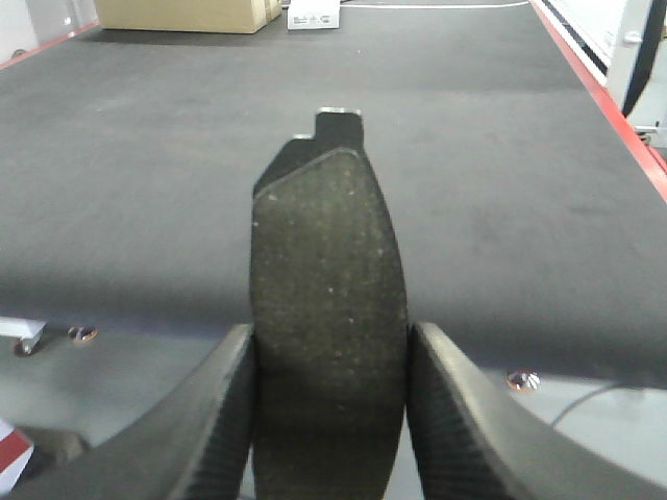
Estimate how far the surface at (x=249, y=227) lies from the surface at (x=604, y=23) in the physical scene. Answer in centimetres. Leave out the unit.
88.7
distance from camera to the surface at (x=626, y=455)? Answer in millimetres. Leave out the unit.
1210
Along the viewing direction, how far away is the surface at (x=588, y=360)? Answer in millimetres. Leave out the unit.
480
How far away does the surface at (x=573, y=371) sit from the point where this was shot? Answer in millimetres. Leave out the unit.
487
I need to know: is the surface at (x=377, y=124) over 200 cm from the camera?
No.
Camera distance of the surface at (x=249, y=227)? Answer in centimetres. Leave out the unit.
61.9
